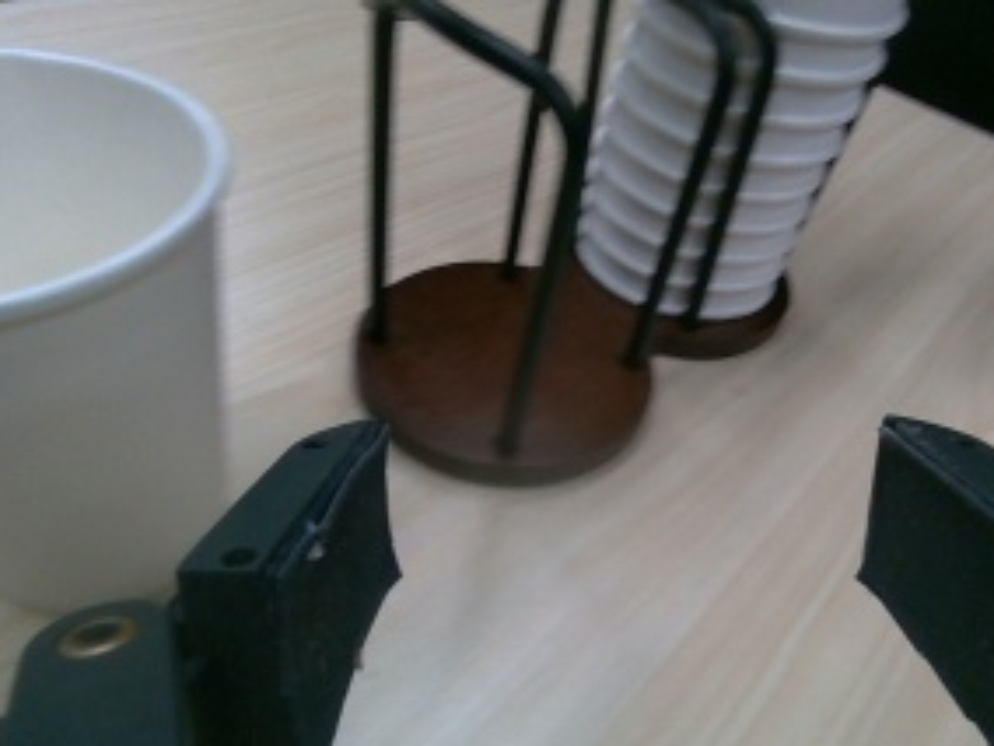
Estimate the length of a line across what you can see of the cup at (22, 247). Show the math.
Physical size ≈ 12.5 cm
Endpoints: (22, 50), (22, 604)
Size in pixels = 604 − 50 = 554 px
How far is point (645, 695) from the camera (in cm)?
20.4
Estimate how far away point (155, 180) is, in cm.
16.5
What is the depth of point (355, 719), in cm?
18.6
